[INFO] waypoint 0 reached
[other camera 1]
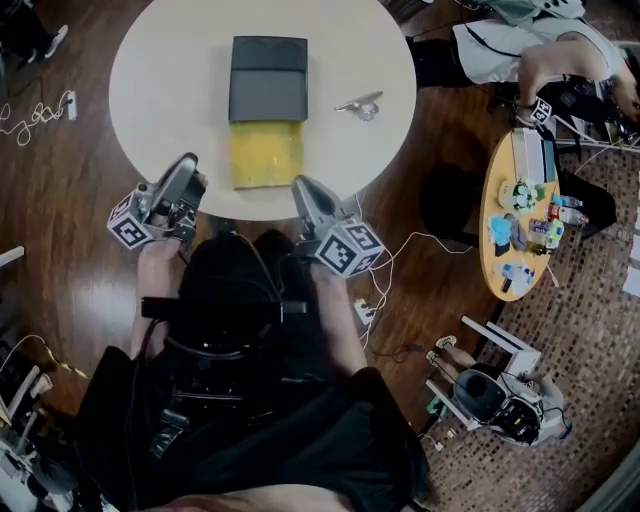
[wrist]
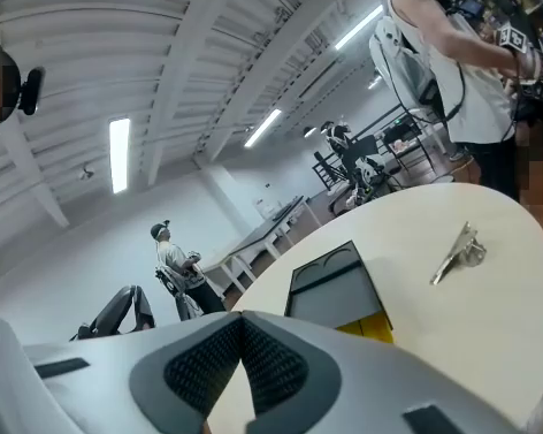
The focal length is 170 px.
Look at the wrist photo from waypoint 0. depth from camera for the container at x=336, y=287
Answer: 0.354 m
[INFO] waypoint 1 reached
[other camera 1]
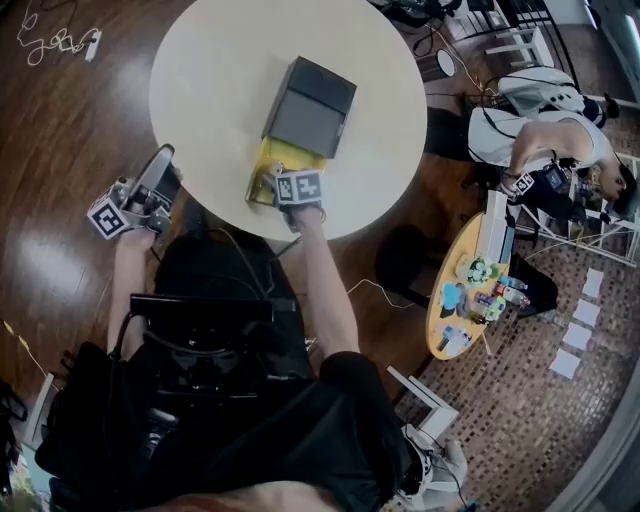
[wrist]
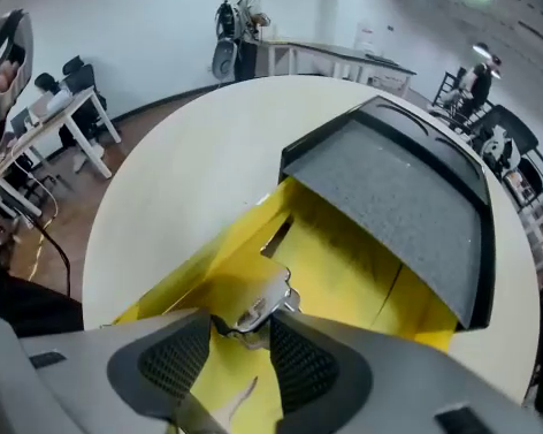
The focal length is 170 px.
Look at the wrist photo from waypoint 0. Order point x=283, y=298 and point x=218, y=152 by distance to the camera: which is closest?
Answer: Point x=283, y=298
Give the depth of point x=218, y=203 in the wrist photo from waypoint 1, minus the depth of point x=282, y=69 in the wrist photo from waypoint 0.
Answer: -2.719 m
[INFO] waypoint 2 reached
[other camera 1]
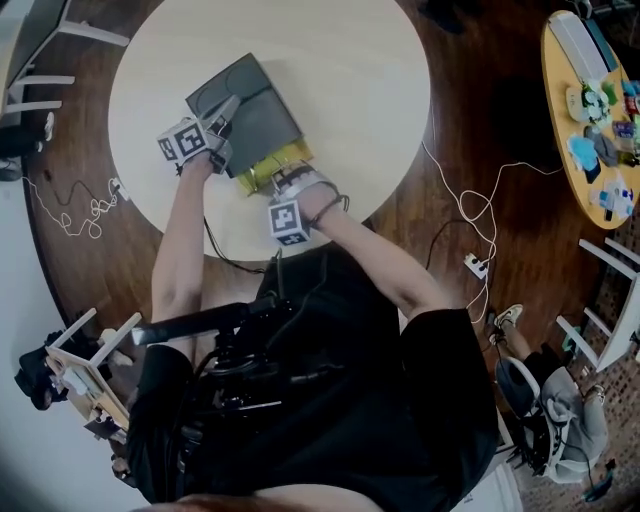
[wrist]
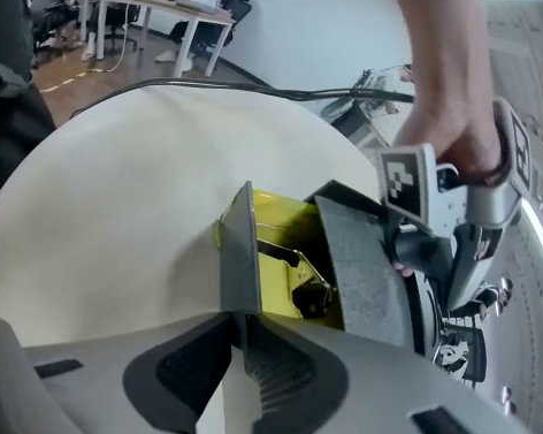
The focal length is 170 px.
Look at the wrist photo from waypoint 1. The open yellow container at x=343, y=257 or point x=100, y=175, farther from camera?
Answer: Point x=100, y=175
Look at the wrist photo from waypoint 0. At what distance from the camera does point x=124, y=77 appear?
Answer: 1.068 m
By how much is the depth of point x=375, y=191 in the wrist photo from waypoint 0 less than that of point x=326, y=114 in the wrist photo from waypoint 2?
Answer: 1.342 m
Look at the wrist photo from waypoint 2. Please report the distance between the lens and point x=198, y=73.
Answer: 1.935 m
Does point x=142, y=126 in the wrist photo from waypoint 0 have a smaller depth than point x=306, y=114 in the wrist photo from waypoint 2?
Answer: No
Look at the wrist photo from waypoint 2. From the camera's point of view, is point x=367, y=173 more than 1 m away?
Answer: No
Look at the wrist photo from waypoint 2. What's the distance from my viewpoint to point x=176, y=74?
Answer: 1.426 m
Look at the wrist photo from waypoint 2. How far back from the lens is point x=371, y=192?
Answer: 0.428 m
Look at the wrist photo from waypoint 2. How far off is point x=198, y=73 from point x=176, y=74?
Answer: 0.701 m
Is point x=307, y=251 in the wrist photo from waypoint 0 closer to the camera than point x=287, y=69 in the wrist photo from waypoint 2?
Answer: Yes
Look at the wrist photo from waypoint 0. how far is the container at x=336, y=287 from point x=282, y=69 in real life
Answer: 4.021 m
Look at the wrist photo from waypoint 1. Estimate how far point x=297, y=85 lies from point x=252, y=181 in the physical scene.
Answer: 0.400 m
